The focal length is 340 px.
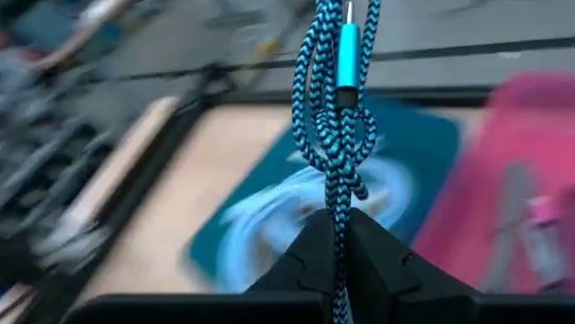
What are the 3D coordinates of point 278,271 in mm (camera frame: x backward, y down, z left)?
(-65, 21, 2)

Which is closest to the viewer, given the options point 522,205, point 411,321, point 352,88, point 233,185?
point 411,321

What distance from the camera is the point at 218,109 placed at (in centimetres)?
62.5

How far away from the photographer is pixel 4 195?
170.1 centimetres

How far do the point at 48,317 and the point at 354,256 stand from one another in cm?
55.0

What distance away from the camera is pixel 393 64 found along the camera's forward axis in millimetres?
1767

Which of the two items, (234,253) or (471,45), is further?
(471,45)

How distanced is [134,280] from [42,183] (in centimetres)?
173.6

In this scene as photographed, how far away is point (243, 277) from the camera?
0.311 meters

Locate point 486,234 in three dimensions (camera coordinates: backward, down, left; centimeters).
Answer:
(-29.1, 6.3, -17.4)

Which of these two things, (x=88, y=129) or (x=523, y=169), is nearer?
(x=523, y=169)

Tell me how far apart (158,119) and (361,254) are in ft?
2.198

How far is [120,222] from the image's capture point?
0.533 m

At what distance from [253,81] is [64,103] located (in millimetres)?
1041

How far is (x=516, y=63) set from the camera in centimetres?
142.7

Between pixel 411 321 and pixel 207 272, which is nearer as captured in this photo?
pixel 411 321

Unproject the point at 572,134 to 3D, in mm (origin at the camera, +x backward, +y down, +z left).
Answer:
(-311, -26, -271)

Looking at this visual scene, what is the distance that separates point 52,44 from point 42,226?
1628mm

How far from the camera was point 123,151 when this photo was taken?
2.215ft

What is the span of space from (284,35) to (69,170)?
153.2 cm

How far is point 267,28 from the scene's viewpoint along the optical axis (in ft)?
8.219

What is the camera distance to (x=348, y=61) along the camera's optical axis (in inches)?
3.75

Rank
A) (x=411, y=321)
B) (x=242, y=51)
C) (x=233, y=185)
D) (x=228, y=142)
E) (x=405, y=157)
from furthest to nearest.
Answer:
(x=242, y=51)
(x=228, y=142)
(x=233, y=185)
(x=405, y=157)
(x=411, y=321)
